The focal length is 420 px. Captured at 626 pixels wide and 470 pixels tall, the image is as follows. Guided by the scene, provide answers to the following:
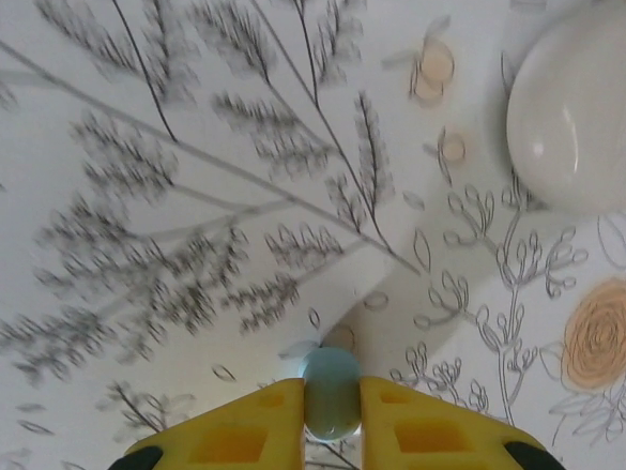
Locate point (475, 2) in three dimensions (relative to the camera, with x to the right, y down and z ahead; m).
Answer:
(0.038, -0.054, 0.096)

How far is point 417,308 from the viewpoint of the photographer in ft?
0.35

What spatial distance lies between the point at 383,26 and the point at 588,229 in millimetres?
87

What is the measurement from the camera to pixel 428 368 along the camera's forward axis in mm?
113

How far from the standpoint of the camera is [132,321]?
8.6 centimetres

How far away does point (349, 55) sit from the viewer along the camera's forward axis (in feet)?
0.29

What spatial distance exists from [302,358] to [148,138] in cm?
5.9

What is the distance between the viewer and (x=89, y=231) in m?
0.08

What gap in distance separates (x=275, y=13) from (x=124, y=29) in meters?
0.03

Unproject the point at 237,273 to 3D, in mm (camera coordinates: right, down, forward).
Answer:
(-16, 8, 91)

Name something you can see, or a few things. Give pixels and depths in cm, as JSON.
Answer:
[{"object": "white pebble-like case", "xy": [593, 100], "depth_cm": 8.7}]

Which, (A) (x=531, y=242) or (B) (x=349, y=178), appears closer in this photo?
(B) (x=349, y=178)

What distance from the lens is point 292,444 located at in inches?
2.59

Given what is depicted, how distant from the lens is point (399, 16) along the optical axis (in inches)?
3.58

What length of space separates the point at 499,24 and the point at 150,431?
124 mm

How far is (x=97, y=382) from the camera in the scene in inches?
3.40

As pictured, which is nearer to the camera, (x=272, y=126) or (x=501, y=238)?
(x=272, y=126)

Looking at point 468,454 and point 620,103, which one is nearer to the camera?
point 468,454
